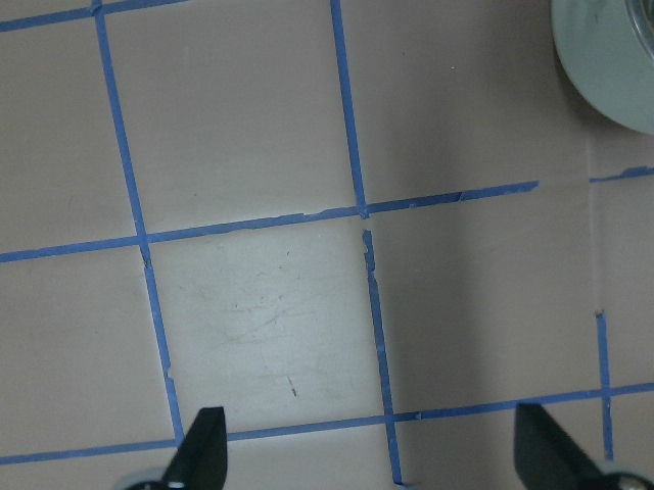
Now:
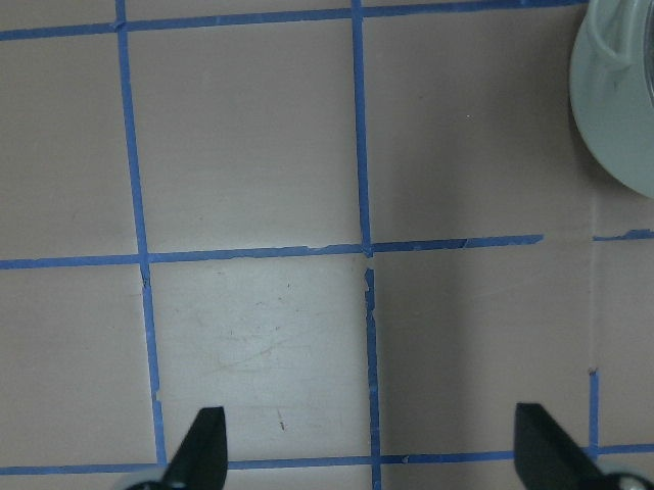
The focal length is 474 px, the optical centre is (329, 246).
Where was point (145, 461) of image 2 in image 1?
[163, 438]
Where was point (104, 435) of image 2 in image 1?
[122, 416]
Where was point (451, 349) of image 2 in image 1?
[454, 303]
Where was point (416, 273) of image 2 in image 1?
[413, 230]
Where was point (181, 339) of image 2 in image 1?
[187, 316]
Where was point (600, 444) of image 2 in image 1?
[612, 385]
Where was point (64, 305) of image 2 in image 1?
[70, 292]
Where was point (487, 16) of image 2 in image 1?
out of view
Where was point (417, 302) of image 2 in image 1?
[417, 259]
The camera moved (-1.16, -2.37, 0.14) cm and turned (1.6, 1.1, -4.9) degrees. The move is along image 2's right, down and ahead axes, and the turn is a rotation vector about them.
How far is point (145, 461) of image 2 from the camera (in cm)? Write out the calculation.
Match in image 1: (163, 438)
Lens distortion: small
Corrected for the turn = (163, 438) rotated by (-1.6, -1.1, 4.9) degrees = (134, 439)
Shift in y = 439 - 461 = -22 px
Pixels from centre = 439 - 246 = 193 px
Depth = (focal length * move down - pixels from centre * move ahead) / shift = (474 * (-2.37) - 193 * 0.14) / (-22) = (-1123.38 - 27.02) / (-22) = -1150.4 / (-22) = 52.3 cm
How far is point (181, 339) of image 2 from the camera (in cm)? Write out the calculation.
Match in image 1: (187, 316)
Lens distortion: small
Corrected for the turn = (187, 316) rotated by (-1.6, -1.1, 4.9) degrees = (170, 317)
Shift in y = 317 - 339 = -22 px
Pixels from centre = 317 - 246 = 71 px
Depth = (focal length * move down - pixels from centre * move ahead) / shift = (474 * (-2.37) - 71 * 0.14) / (-22) = (-1123.38 - 9.94) / (-22) = -1133.32 / (-22) = 51.5 cm
